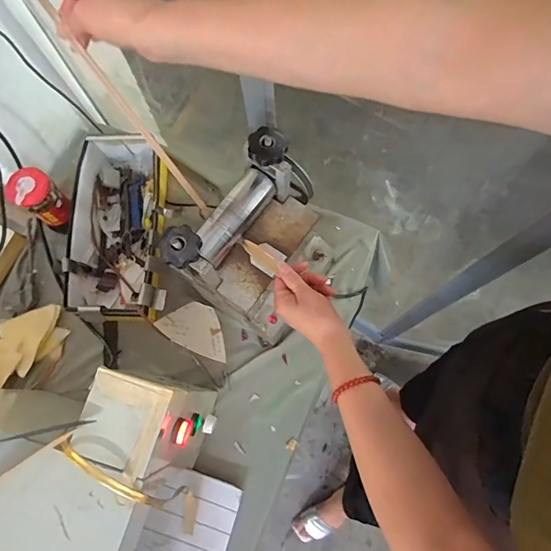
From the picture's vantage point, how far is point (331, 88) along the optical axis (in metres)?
0.32

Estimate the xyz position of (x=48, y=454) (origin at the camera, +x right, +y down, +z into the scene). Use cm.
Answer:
(-21.7, 17.1, 39.4)

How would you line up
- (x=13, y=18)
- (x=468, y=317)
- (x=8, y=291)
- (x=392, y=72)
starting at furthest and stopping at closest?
(x=468, y=317)
(x=8, y=291)
(x=13, y=18)
(x=392, y=72)

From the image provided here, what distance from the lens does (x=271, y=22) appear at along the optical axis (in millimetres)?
296

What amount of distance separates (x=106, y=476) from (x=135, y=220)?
1.464ft

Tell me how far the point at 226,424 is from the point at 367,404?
1.028 ft

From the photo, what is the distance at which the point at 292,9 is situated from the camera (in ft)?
0.94

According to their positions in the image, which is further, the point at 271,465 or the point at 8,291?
the point at 8,291

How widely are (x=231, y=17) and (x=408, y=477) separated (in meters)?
0.41

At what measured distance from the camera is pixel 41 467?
38.9cm

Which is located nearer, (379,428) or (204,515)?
(379,428)

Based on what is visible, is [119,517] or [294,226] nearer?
[119,517]

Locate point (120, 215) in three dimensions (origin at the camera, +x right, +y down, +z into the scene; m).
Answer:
(-0.274, -0.106, 0.728)

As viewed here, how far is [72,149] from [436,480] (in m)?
0.82

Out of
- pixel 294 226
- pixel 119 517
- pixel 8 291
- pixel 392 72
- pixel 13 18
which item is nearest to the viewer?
pixel 392 72

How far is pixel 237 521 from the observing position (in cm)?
61.4

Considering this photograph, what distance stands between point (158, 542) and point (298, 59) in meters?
0.66

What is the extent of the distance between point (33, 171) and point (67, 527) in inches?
20.40

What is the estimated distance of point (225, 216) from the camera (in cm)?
51.1

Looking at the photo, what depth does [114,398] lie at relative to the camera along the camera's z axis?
0.42 m

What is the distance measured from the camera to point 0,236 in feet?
2.35

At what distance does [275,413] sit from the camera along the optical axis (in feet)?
2.19

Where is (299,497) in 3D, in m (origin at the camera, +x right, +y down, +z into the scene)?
(0.071, 0.662, 1.234)
